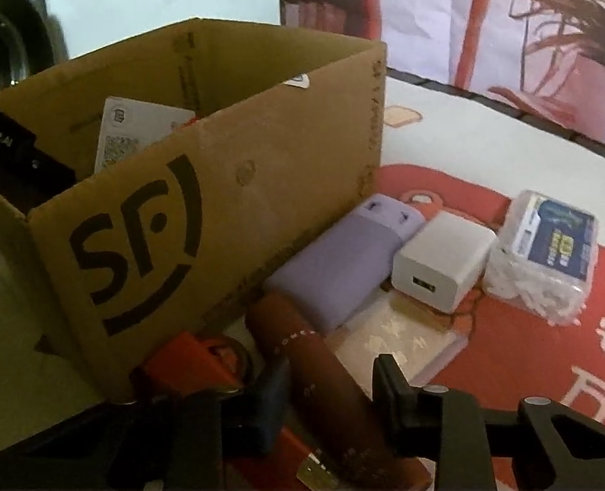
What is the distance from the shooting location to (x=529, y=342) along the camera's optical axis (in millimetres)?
198

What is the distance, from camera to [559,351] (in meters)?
0.193

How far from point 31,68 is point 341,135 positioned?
112.8 cm

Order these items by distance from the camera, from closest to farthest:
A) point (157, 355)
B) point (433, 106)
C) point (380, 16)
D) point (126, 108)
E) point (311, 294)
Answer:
point (157, 355) < point (311, 294) < point (126, 108) < point (433, 106) < point (380, 16)

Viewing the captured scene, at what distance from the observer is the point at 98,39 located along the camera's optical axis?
1098 millimetres

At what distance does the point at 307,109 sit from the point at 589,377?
0.578 feet

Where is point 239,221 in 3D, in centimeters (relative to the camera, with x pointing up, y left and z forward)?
(1.0, 2.5, 18.7)

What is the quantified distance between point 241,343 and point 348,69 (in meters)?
0.137

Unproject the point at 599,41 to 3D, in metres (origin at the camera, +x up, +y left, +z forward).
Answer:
(0.199, -0.279, 0.351)

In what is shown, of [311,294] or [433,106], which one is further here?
[433,106]

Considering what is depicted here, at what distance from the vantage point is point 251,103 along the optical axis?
16.7cm

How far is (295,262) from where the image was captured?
0.220 metres

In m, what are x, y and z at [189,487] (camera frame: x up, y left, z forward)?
(-0.035, 0.017, 0.060)

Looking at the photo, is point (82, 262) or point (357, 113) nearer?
point (82, 262)

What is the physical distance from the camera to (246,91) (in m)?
0.305

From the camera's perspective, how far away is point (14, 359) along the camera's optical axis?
0.197 meters

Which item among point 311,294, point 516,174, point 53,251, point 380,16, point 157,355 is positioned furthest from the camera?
point 380,16

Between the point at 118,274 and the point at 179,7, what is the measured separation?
3.578 ft

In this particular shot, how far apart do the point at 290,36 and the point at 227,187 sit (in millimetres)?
144

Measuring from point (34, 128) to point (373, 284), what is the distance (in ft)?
0.687

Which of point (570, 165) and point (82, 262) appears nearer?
point (82, 262)

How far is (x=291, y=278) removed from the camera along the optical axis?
0.212 meters

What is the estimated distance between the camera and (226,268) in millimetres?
191
